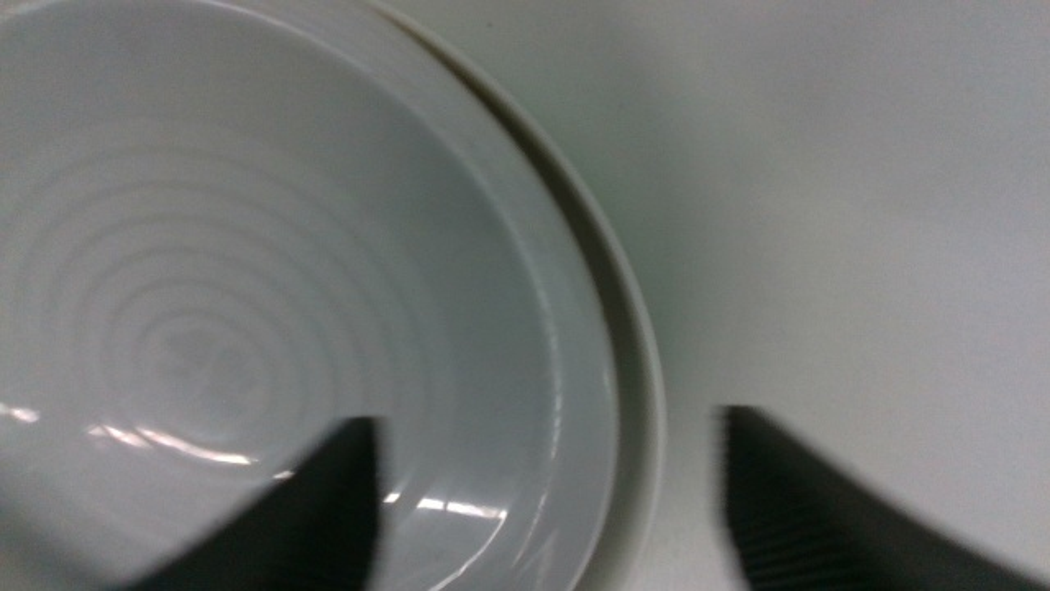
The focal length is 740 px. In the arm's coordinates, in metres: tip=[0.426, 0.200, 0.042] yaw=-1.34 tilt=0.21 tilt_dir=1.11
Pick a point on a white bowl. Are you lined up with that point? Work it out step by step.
White bowl: pixel (292, 263)
Where the gripper would land: (587, 389)
Offset right in the image ~ -0.068 m
Offset up in the image ~ 0.028 m
Image right, in the arm's axes = (cos(yaw), sin(yaw)) = (cos(-1.34), sin(-1.34)) = (0.229, -0.973)
Image up, in the arm's axes = (-sin(yaw), cos(yaw)) = (0.973, 0.229)
Move = offset right * image right + offset up * image up = -0.068 * (0.229, -0.973) + 0.028 * (0.973, 0.229) = (0.012, 0.073) m
New position = tip + move = (0.426, 0.200) + (0.012, 0.073) = (0.438, 0.273) m
Distance to move = sqrt(0.012**2 + 0.073**2) = 0.074 m
Lined up (within 0.02 m)? 0.074 >= 0.02, so no
